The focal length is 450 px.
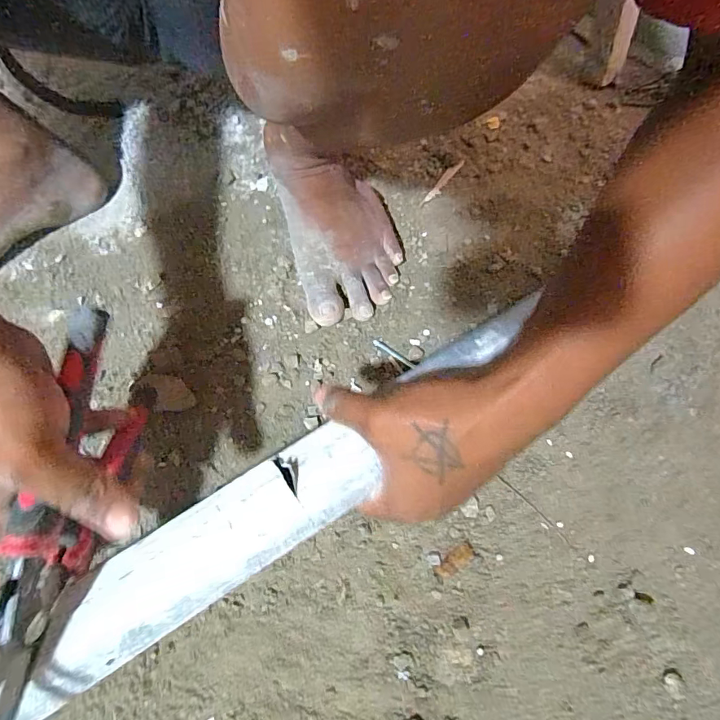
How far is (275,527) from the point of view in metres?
0.240

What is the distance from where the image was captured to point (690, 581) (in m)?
0.292

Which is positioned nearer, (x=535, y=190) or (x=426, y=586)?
(x=426, y=586)

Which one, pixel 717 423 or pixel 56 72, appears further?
pixel 56 72

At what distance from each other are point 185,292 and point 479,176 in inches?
13.02

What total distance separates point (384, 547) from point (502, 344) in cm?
15.4

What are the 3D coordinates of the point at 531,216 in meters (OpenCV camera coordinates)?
(0.177, -0.148, 0.468)

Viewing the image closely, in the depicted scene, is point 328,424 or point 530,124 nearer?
point 328,424

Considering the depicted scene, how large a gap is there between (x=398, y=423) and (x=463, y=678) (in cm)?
16.6

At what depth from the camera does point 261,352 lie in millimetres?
381

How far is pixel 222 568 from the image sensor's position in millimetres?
231

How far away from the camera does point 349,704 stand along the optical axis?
26.2 centimetres

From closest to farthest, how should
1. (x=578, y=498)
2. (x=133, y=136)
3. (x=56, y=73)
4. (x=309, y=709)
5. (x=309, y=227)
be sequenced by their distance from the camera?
(x=309, y=709) < (x=578, y=498) < (x=309, y=227) < (x=133, y=136) < (x=56, y=73)

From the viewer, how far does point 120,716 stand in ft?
0.854

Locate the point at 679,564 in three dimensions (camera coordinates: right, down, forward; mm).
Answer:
(209, 134, 296)

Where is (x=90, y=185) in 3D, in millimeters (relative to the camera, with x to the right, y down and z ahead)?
(-264, -171, 443)

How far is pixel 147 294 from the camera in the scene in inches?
16.19

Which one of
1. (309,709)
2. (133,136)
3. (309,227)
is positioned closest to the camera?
(309,709)

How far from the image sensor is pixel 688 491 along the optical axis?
1.053 ft

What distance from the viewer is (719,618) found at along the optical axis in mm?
282

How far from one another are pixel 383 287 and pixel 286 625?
26.6 centimetres

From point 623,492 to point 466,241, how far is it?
256 millimetres

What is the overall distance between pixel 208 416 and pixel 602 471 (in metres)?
0.297
